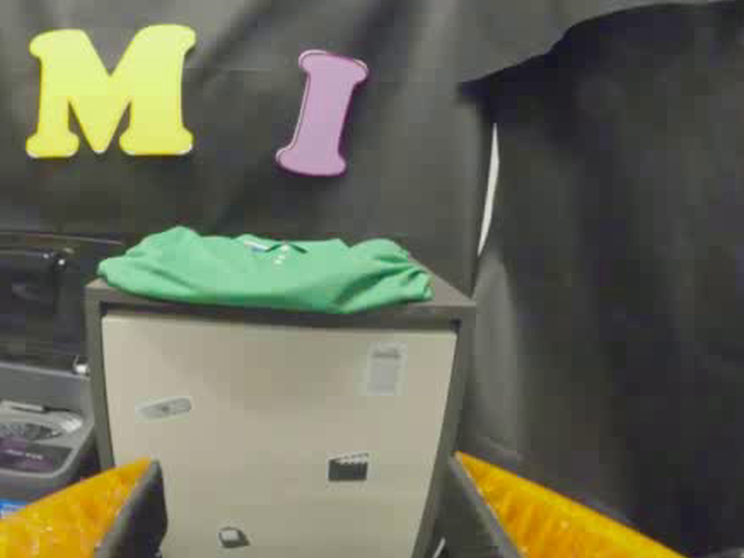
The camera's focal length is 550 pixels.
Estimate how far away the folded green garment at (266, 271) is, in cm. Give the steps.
Real size ≈ 35.0 cm
Edge pixels: (100, 263), (437, 280)
Size in the image = sqrt((437 - 100)^2 + (280 - 263)^2) = 337 px
Distance = focal length * real size / size in the image = 550 * 35.0 / 337 = 57.1 cm
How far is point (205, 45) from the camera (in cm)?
104.3
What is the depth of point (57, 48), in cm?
100.2
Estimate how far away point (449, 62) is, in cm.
106.9
